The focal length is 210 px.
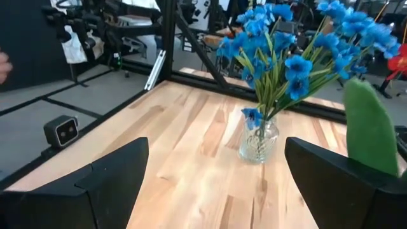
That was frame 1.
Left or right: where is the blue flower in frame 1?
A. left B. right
B
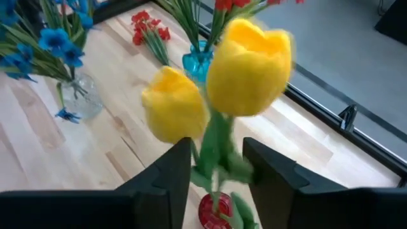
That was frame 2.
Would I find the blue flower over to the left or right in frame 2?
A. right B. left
B
